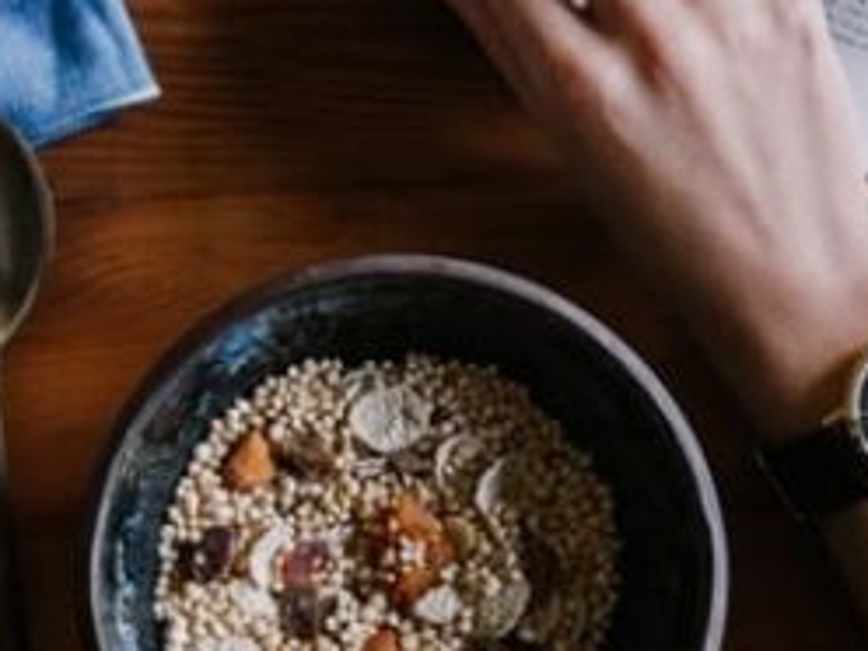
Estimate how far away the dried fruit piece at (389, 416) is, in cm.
75.0
